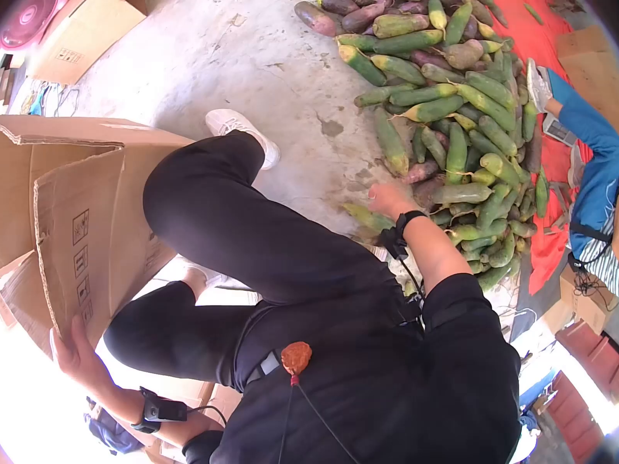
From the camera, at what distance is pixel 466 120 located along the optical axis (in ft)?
1.620

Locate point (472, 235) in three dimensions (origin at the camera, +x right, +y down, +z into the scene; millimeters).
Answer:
(456, 9, 552)

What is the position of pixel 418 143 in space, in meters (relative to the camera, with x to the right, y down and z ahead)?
(0.306, -0.247, 0.585)

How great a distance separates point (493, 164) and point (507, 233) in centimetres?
35.4

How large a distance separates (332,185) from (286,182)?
5.08 inches

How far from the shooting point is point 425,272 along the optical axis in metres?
0.333

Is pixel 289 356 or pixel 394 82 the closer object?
pixel 289 356

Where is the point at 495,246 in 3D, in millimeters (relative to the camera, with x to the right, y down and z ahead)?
(615, 47, 608)

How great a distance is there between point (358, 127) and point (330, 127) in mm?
81

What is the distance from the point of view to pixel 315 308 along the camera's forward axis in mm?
322

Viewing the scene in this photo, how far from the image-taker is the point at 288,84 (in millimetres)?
573

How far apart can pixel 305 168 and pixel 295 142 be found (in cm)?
7.8

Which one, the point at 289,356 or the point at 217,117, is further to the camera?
the point at 217,117

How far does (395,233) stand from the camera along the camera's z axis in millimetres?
430

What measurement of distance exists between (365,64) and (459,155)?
348 mm

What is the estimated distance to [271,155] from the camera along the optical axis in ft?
1.902

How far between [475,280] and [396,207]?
0.744ft

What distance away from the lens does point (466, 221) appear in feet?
2.026

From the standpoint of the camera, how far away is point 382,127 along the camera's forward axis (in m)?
0.569

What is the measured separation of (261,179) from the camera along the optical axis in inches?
24.84

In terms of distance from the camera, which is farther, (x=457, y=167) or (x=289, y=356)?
(x=457, y=167)
